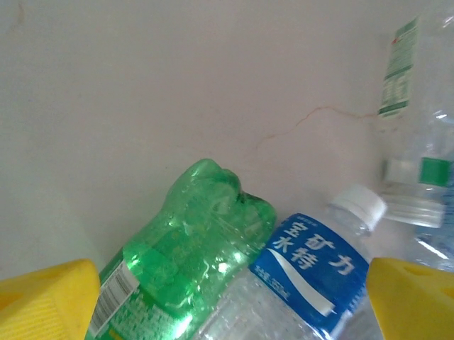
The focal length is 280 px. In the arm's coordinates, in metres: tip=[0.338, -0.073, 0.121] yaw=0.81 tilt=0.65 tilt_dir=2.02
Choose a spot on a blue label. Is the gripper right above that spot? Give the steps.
Blue label: pixel (312, 265)
Spot straight below the gripper: (209, 254)
Offset right in the image ≈ 0.055 m
Offset up in the image ≈ -0.008 m
Image right, in the arm's axes = (cos(yaw), sin(yaw)) = (cos(0.81), sin(0.81)) = (0.689, 0.724)
Image up, in the arm's axes = (-sin(yaw), cos(yaw)) = (-0.724, 0.689)
Move = offset right × image right + offset up × image up = 0.055 × (0.689, 0.724) + (-0.008) × (-0.724, 0.689) = (0.044, 0.034) m
Goal = tip + move = (0.338, -0.073) + (0.044, 0.034) = (0.382, -0.039) m
Distance to move = √(0.044² + 0.034²) = 0.056 m
Lined up (within 0.02 m)? 0.056 ≥ 0.02, so no
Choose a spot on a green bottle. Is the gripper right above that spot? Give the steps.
Green bottle: pixel (185, 263)
Spot straight below the gripper: (209, 254)
Offset right in the image ≈ -0.011 m
Offset up in the image ≈ -0.004 m
Image right, in the arm's axes = (cos(yaw), sin(yaw)) = (cos(0.81), sin(0.81)) = (0.689, 0.724)
Image up, in the arm's axes = (-sin(yaw), cos(yaw)) = (-0.724, 0.689)
Move = offset right × image right + offset up × image up = -0.011 × (0.689, 0.724) + (-0.004) × (-0.724, 0.689) = (-0.005, -0.011) m
Goal = tip + move = (0.338, -0.073) + (-0.005, -0.011) = (0.333, -0.084) m
Distance to move = √((-0.005)² + (-0.011)²) = 0.012 m
Lined up (within 0.02 m)? 0.012 < 0.02, so yes
